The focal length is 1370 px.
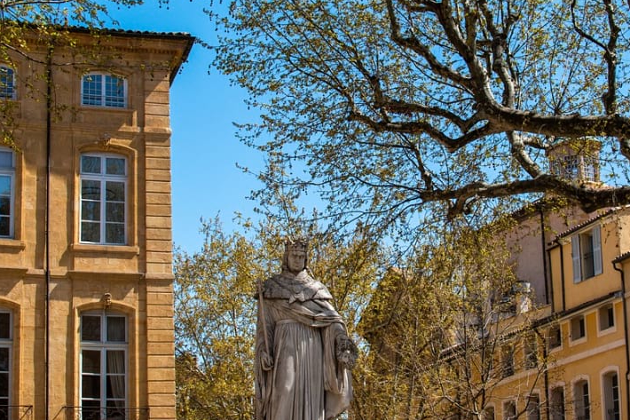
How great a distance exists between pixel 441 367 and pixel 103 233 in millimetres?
9588

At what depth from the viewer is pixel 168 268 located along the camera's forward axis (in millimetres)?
35969

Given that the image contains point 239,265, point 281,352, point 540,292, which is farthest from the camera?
point 540,292

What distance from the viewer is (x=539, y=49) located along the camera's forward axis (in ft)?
68.6

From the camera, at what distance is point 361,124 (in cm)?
1991

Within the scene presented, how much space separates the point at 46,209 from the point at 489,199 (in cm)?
1808

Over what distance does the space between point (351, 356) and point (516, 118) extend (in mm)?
4485

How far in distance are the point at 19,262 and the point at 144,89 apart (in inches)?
229

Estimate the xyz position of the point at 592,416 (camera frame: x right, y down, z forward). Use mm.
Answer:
(9561, 7130, 47030)

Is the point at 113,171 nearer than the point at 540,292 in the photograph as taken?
Yes

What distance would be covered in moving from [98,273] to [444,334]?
9182 millimetres

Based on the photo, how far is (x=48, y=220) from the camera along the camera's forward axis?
35.4 meters

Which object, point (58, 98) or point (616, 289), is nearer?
point (58, 98)

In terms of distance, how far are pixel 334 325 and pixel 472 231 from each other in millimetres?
5962

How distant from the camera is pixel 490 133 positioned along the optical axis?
18814mm

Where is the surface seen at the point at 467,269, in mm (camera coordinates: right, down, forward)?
(3746, 1464, 33615)

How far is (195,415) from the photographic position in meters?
42.3

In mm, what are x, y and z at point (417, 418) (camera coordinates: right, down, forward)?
(2606, 5300, 34798)

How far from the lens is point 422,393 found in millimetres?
35660

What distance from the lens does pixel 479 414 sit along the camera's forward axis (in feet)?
112

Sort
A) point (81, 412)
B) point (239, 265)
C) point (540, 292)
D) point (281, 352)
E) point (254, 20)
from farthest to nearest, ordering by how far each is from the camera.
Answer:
1. point (540, 292)
2. point (239, 265)
3. point (81, 412)
4. point (254, 20)
5. point (281, 352)

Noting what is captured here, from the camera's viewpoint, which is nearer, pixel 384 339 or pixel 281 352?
pixel 281 352

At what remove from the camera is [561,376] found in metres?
47.6
